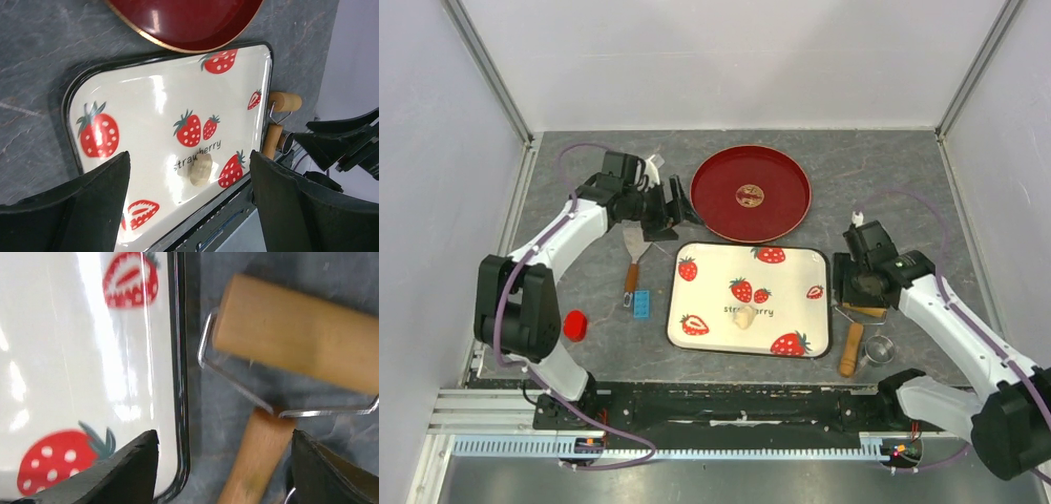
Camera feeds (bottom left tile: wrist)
How much does the wrist need to advance for the fingertips to be even with the wooden roller @ (308,335), in inches? A rough figure will do.
Answer:
2 in.
Should you shift left or right to be lined up with the wooden roller @ (308,335)?
Answer:
Right.
